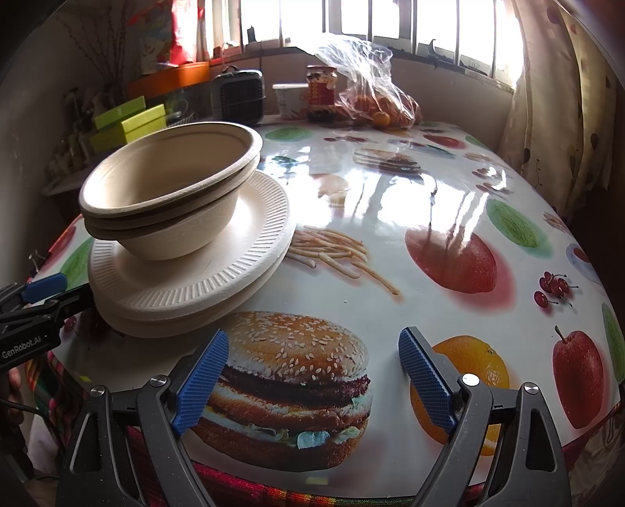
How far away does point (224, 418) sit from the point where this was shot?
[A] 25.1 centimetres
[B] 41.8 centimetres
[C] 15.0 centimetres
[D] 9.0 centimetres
[D]
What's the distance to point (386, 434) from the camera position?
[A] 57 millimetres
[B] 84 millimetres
[B]
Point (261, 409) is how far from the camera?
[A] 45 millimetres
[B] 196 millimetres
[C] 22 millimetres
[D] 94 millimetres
[D]
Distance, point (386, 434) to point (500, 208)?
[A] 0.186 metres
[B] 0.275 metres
[B]
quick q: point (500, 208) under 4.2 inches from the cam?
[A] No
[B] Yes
[A]
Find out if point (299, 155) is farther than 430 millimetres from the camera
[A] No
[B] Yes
[A]
